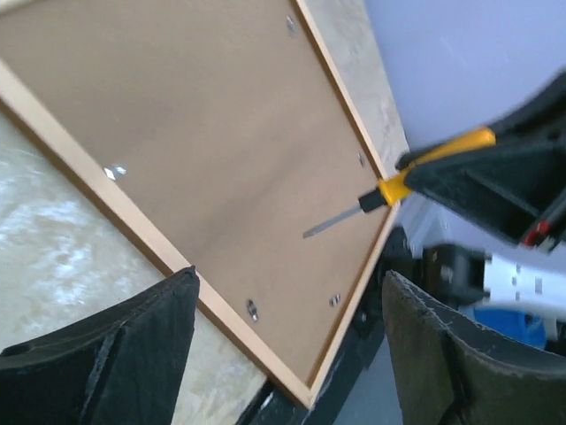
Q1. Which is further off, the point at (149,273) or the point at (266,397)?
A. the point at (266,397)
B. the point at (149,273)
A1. A. the point at (266,397)

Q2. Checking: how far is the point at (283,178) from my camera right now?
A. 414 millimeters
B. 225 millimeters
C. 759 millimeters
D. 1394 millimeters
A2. A. 414 millimeters

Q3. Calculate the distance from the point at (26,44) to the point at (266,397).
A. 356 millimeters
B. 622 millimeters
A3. A. 356 millimeters

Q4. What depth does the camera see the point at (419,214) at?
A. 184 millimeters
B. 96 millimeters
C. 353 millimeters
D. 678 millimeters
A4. D. 678 millimeters

